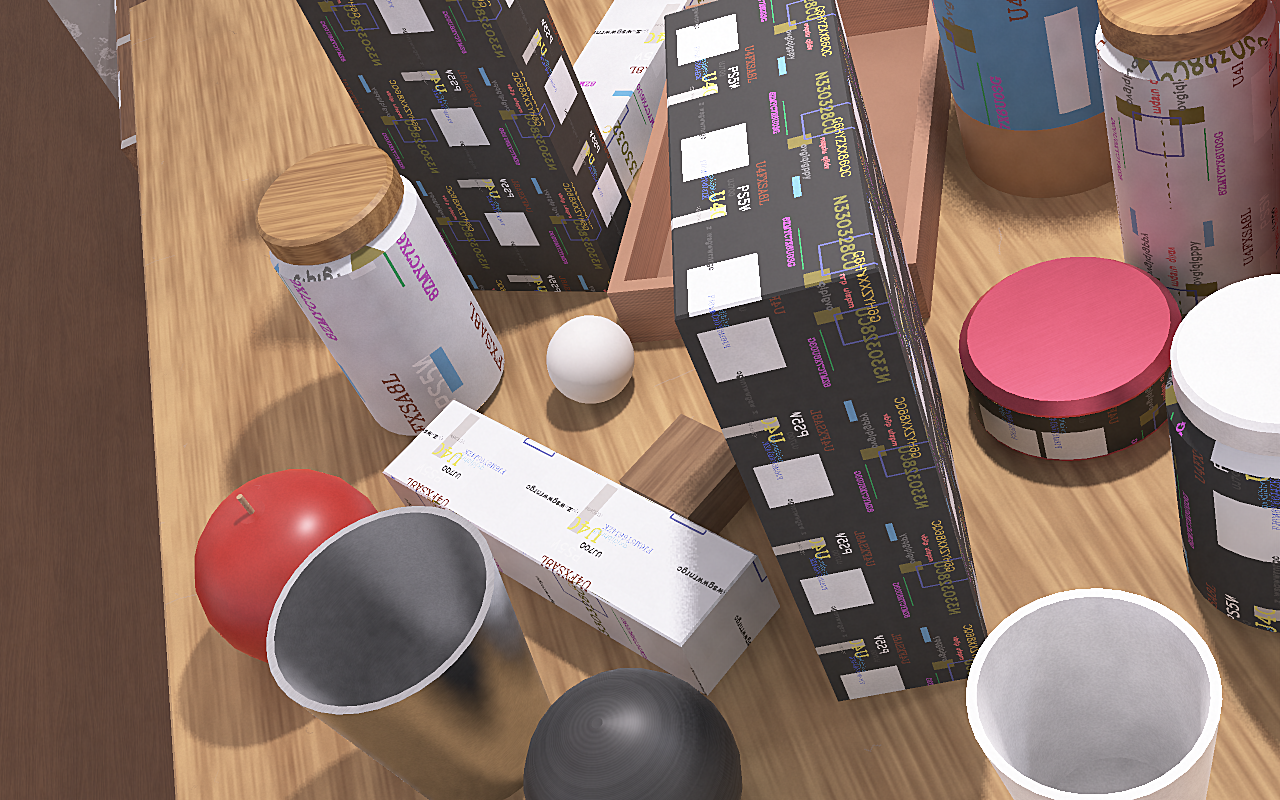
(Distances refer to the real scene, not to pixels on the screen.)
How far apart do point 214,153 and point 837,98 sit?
1.958ft

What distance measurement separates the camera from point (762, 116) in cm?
47.6

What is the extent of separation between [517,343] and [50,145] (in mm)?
2075

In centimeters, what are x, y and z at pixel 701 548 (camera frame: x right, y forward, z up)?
(2.3, 59.2, -5.6)

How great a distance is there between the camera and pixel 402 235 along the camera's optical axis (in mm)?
662

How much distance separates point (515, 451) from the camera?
0.658 m

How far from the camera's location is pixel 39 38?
112.78 inches

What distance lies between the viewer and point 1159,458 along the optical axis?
1.958 ft

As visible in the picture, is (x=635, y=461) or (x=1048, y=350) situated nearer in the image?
(x=1048, y=350)

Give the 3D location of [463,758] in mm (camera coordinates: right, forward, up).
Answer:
(-63, 556, -128)

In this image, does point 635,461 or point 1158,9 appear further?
point 635,461

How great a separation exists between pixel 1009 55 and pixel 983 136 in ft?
0.177

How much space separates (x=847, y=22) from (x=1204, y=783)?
0.492 m

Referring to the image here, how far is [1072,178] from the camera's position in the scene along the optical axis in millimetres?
699

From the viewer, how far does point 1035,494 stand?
1.982ft

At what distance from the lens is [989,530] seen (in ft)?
1.967

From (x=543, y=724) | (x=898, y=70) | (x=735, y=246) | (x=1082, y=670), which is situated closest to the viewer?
(x=735, y=246)

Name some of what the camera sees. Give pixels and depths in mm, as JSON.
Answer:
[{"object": "block", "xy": [690, 475], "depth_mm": 636}, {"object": "box", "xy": [592, 545], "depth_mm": 610}]
